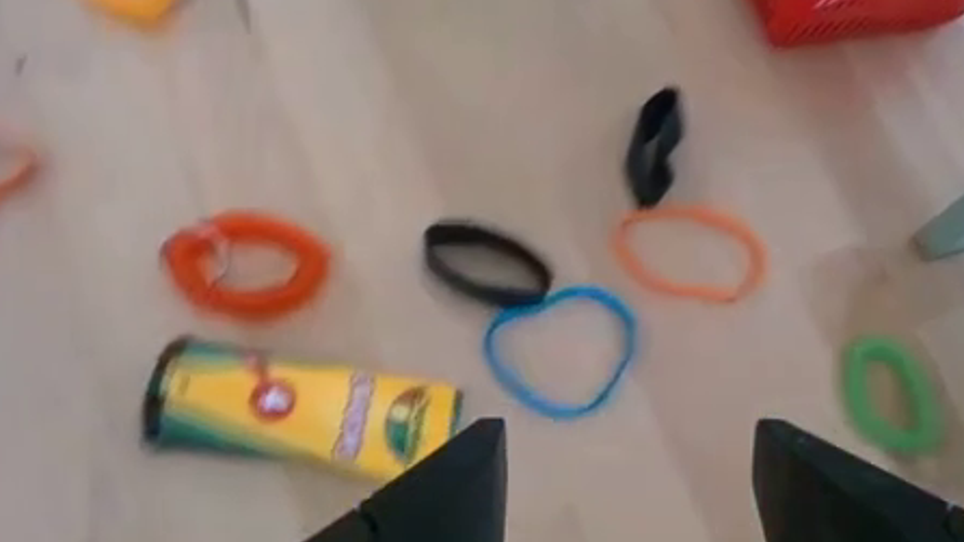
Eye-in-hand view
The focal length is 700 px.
gripper lateral delta to the orange coil at (195,249): Left 15.6 cm
the yellow-and-green crayon box at (238,400) offset left or right of the gripper: Left 12.7 cm
the yellow-and-green crayon box at (238,400) forward offset from the fingertips along the gripper's pointing direction: 12.2 cm
